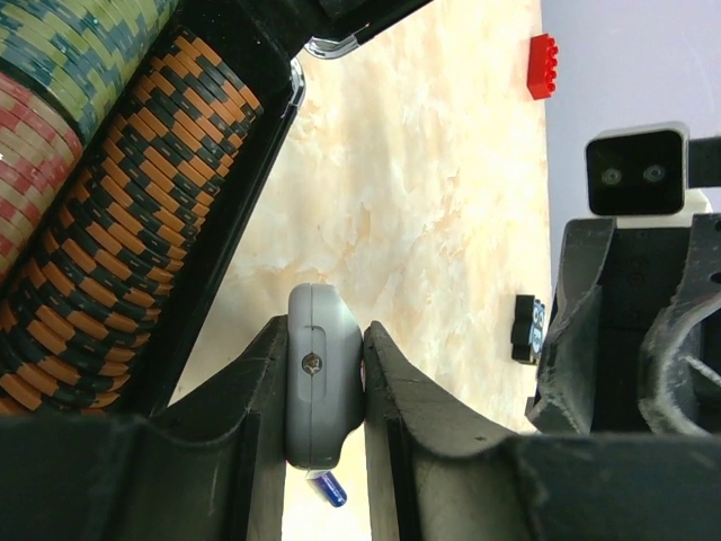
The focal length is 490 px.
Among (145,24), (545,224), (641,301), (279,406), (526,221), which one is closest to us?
(279,406)

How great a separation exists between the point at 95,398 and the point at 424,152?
0.289m

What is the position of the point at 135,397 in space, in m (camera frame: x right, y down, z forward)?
(-0.067, 0.038, 0.140)

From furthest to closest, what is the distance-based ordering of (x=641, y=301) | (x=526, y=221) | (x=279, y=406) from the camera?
(x=526, y=221)
(x=641, y=301)
(x=279, y=406)

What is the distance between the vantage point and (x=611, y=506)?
32mm

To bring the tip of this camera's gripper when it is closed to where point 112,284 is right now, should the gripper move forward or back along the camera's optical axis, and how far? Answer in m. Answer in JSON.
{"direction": "back", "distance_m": 0.026}

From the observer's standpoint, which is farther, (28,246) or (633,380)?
(633,380)

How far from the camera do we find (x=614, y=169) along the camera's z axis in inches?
9.92

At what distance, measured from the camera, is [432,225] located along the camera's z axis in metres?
0.370

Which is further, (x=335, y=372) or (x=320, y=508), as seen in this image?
(x=320, y=508)

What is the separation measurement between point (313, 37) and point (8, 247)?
13.5cm

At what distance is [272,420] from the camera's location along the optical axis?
0.093m

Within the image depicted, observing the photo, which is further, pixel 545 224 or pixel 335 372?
pixel 545 224

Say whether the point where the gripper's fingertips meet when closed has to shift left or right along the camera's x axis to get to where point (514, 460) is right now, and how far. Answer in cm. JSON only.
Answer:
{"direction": "right", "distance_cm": 2.3}

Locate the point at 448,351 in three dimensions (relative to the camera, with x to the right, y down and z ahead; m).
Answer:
(0.070, 0.064, 0.395)

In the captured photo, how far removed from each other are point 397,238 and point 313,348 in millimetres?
212

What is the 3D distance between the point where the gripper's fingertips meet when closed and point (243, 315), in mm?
79

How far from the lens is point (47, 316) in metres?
0.113

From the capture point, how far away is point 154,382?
0.467 feet

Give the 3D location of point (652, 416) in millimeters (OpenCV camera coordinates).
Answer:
(78, 39, 136)

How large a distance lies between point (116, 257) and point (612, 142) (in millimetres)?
233

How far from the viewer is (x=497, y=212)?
0.485 meters

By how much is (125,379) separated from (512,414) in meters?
0.472

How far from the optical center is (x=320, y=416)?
0.118m

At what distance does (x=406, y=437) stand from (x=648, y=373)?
9.5 cm

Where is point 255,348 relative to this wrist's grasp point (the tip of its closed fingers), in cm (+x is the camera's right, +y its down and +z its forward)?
(-1.4, 0.0, -3.3)

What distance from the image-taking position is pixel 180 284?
15.3 cm
